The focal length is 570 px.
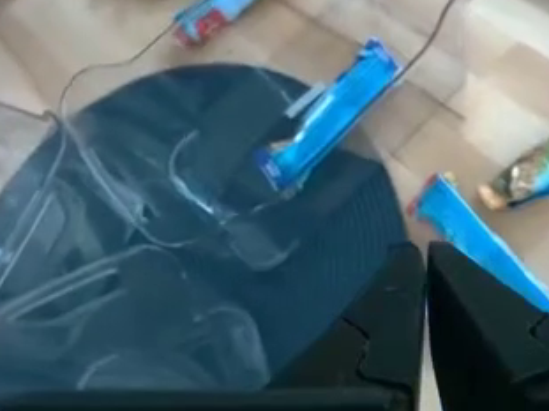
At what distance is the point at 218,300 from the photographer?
427 mm

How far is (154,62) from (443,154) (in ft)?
0.938

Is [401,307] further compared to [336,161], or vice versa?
[336,161]

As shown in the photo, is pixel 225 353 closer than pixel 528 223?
No

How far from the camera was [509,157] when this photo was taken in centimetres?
37.5

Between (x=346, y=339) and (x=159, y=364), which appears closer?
(x=346, y=339)

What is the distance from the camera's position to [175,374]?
16.57 inches

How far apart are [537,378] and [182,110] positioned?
1.542 feet

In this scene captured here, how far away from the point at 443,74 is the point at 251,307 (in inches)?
8.73

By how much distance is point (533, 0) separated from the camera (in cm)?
40.7

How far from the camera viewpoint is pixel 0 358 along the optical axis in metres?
0.451

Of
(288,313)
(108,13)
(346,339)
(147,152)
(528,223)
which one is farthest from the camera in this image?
(108,13)

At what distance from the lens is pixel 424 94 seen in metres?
0.419

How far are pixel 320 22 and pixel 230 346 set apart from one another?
272 mm

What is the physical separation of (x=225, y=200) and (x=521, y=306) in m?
0.387

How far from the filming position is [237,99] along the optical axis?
0.486 metres

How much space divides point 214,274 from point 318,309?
0.284 feet

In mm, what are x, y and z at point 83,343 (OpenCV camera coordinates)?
(-136, 100, 456)

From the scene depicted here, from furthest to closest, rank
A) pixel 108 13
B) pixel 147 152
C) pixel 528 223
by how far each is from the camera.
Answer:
pixel 108 13 → pixel 147 152 → pixel 528 223

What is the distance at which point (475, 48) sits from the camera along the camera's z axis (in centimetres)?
41.4

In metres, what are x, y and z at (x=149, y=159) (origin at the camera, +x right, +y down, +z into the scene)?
(-0.101, -0.039, 0.500)

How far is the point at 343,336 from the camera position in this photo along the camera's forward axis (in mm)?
70

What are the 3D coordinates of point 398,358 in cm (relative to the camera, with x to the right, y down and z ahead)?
(1.4, 1.7, 6.3)
